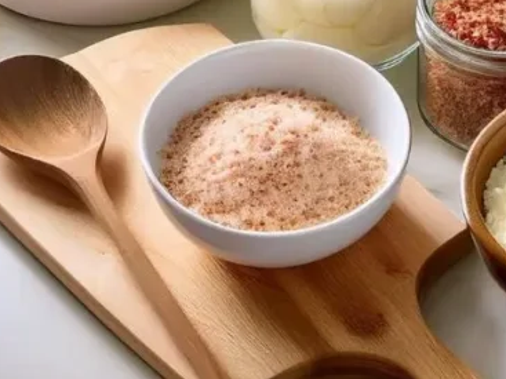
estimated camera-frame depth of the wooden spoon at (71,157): 105.2 cm.
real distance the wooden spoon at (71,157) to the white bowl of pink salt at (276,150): 10.1 cm.
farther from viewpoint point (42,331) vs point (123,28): Point (123,28).
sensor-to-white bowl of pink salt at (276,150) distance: 102.8 cm.
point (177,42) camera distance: 113.8 cm.
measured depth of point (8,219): 104.6 cm.
